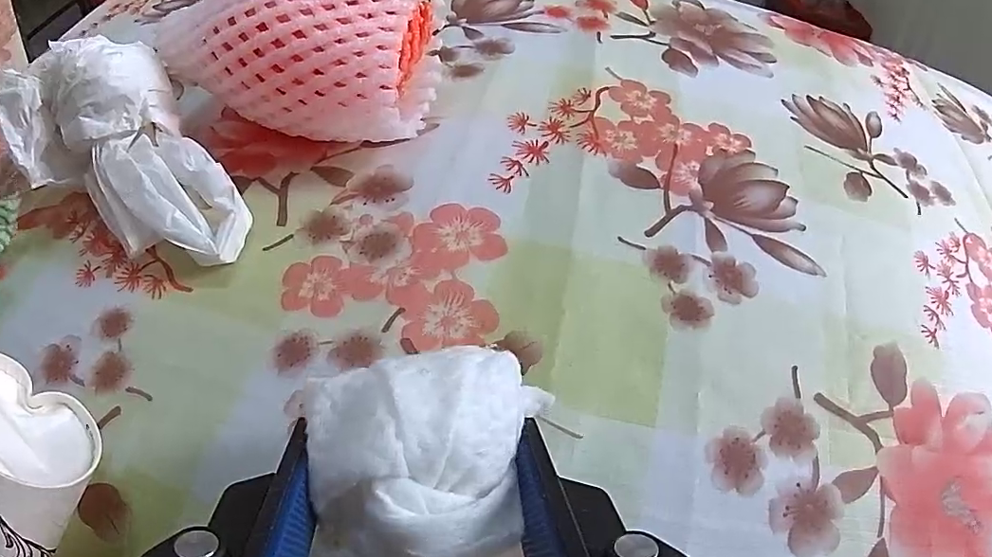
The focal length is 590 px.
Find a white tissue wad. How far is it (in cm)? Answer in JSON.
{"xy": [408, 440], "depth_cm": 10.3}
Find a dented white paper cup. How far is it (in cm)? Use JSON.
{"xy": [2, 461], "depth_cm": 10.6}
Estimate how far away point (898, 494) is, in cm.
12.3
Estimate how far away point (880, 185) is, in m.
0.20
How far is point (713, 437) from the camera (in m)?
0.14
